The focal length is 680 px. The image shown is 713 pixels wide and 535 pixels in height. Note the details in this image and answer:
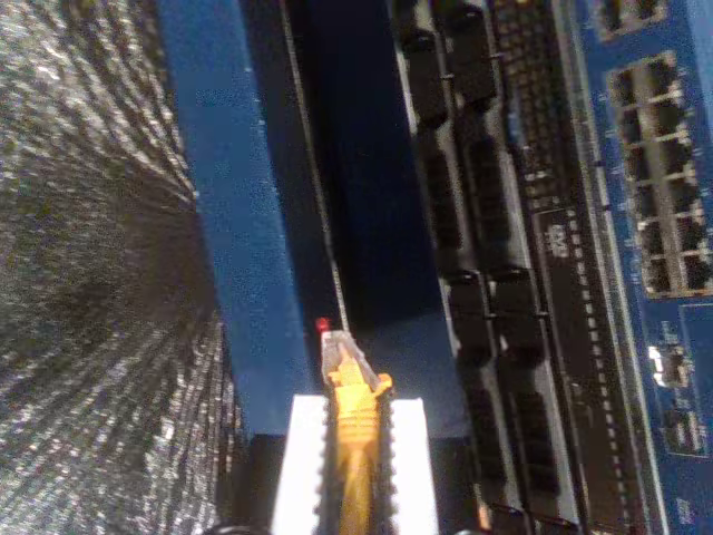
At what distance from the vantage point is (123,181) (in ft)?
1.125

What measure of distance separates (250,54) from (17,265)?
173 mm

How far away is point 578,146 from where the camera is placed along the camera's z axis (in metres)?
0.262

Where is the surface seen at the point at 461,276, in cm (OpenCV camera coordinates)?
(4.5, 0.6, 31.1)

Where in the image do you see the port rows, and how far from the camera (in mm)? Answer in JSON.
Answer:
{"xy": [657, 190], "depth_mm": 250}

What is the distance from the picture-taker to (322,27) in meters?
0.401

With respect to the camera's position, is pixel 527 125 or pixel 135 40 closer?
pixel 527 125

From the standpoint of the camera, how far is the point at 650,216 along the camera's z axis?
254mm

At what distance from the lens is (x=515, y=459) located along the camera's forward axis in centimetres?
30.7

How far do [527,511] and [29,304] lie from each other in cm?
24.3

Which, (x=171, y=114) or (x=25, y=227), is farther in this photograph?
(x=171, y=114)

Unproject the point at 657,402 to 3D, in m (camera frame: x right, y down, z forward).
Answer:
(0.113, 0.053, 0.264)

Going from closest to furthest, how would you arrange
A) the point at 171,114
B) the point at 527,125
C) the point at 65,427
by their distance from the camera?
the point at 527,125, the point at 65,427, the point at 171,114

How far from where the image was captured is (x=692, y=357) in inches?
9.88

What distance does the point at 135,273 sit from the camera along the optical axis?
34.3 centimetres

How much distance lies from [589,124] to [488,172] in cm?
4.5

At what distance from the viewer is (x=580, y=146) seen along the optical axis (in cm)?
26.2

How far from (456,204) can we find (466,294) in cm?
4.2
